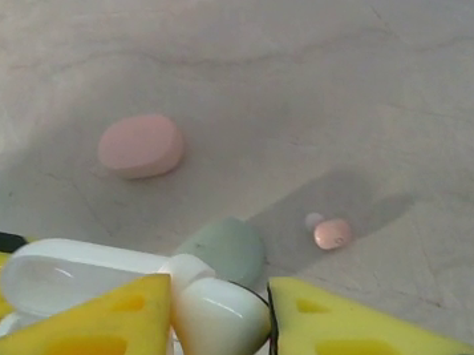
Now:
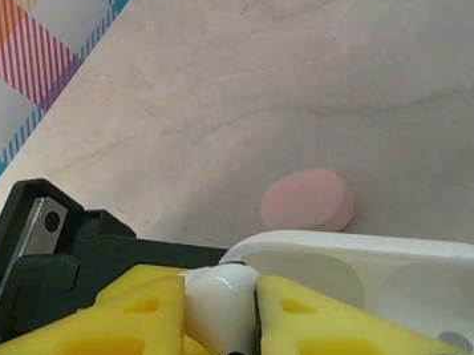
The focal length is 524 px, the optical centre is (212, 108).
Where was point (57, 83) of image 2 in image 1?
out of view
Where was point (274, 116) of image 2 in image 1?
[121, 60]
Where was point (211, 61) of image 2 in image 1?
out of view
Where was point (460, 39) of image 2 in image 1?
[291, 7]
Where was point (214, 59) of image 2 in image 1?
out of view
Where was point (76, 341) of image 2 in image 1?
on the gripper
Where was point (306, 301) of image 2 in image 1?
on the gripper
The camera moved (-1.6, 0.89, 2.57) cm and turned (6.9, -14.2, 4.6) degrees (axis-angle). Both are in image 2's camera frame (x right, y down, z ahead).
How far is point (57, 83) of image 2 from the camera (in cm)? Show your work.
In image 1: out of view, so can't triangulate
Depth ~ 71.7 cm
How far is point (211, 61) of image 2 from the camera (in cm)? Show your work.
In image 1: out of view, so can't triangulate
Depth ~ 51.3 cm
